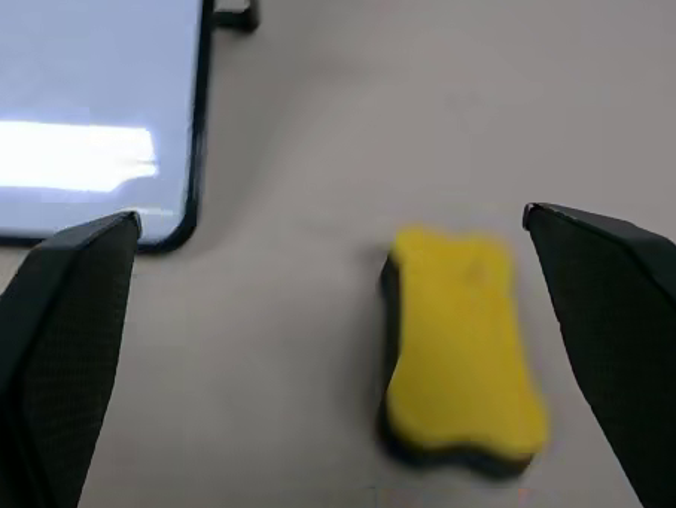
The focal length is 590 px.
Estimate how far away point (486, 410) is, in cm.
16.0
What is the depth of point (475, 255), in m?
0.195
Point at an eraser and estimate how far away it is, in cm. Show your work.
Position in the image: (459, 344)
Edges: (462, 466), (467, 235)
Apparent size = sqrt((467 - 462)^2 + (466 - 235)^2) = 231 px
Real size: about 7.2 cm
Depth = focal length * real size / apparent size = 590 * 7.2 / 231 = 18.4 cm
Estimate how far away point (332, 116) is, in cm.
27.6
